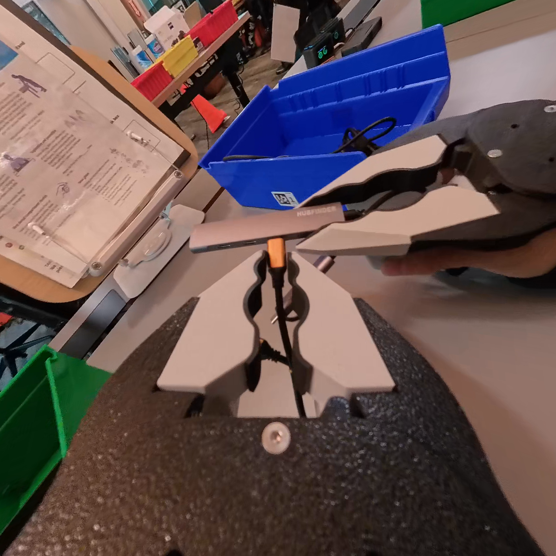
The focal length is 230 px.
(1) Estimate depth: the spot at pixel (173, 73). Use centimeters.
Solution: 152.0 centimeters
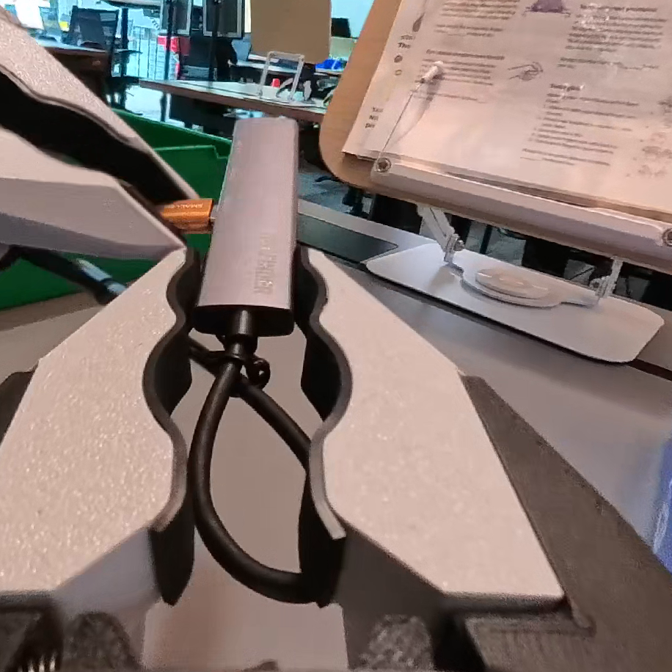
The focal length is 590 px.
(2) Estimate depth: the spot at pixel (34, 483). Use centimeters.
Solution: 7.1 centimeters
